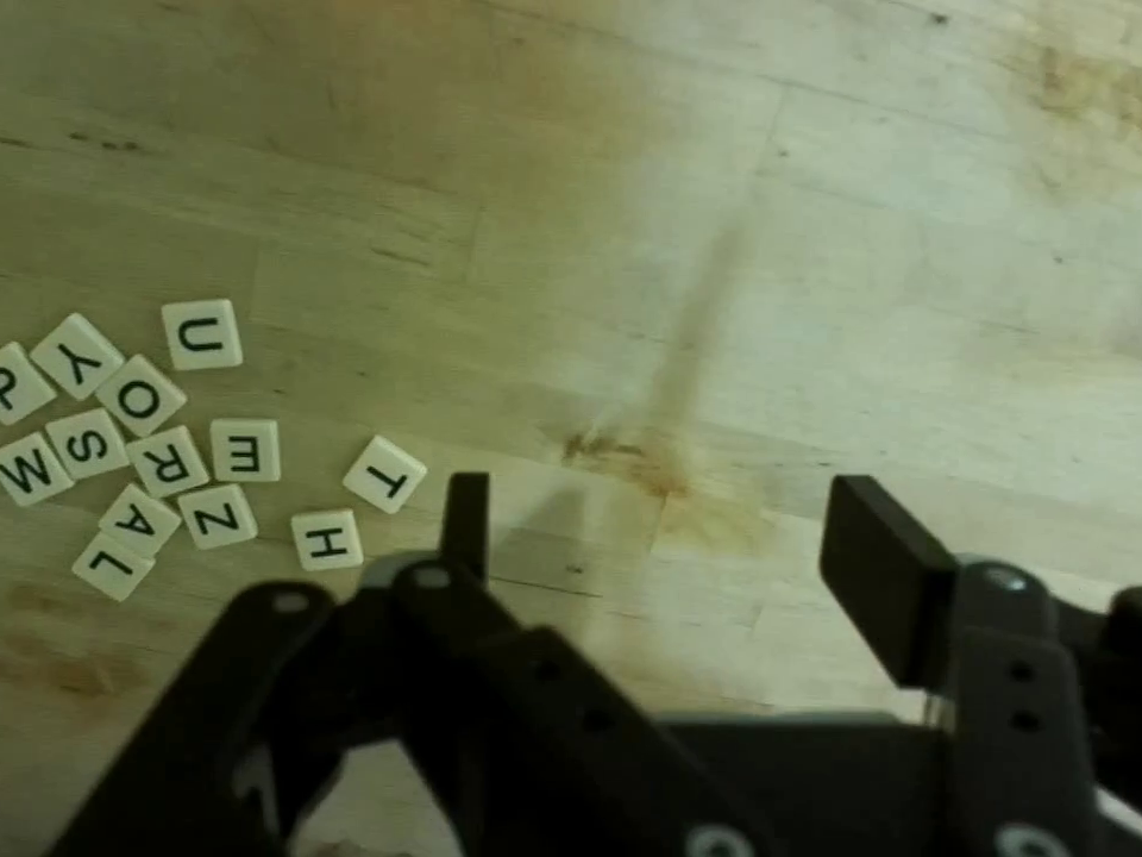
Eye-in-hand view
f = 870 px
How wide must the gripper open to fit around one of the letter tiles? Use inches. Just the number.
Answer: 0.8
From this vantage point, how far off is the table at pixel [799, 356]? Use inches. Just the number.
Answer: 9.8
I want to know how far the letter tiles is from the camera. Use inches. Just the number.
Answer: 10.0
